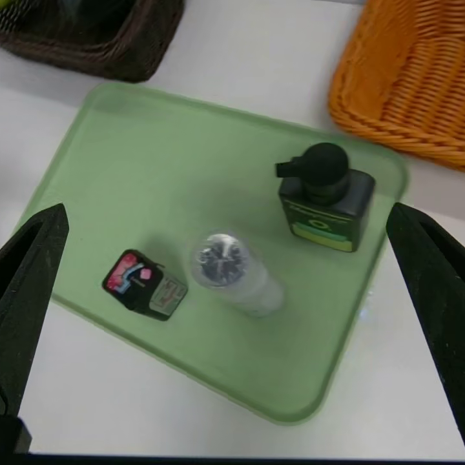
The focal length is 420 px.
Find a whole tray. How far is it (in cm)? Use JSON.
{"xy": [174, 168], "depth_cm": 46.5}
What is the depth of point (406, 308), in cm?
35.3
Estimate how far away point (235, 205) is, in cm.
42.8
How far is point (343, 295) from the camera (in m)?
0.37
